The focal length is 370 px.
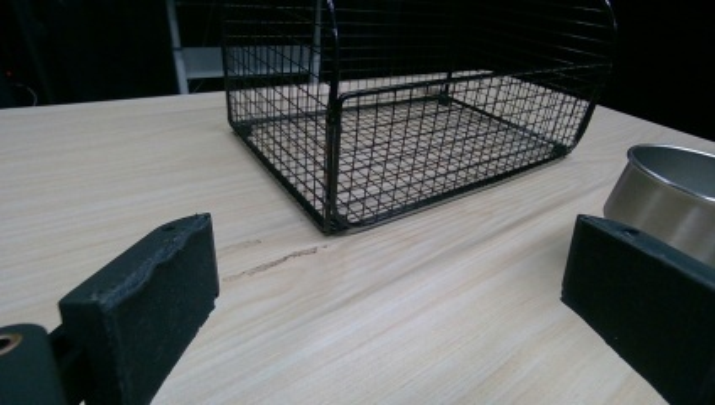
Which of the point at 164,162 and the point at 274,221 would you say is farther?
the point at 164,162

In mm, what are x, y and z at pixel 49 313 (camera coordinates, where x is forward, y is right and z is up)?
(178, -150, -55)

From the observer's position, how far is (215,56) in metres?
1.83

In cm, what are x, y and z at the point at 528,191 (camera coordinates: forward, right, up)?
(33.3, 15.8, 0.9)

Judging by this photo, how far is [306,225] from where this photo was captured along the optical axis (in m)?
0.26

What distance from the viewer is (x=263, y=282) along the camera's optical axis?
0.21m

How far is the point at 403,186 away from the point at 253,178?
0.13 metres

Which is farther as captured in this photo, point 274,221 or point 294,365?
point 274,221

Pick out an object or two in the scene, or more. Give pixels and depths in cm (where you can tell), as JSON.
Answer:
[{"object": "basket", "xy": [422, 108]}, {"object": "cup", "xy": [666, 198], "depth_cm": 18.0}]

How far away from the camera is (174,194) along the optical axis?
0.899 feet

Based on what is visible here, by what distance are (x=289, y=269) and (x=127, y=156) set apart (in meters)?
0.20

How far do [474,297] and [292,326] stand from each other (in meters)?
0.11

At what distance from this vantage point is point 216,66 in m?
1.84

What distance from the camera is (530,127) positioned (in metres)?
0.49

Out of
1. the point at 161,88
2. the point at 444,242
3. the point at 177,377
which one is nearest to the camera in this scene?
the point at 177,377

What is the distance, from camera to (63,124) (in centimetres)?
35.9

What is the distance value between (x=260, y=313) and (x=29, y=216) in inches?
7.00

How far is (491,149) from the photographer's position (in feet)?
1.29
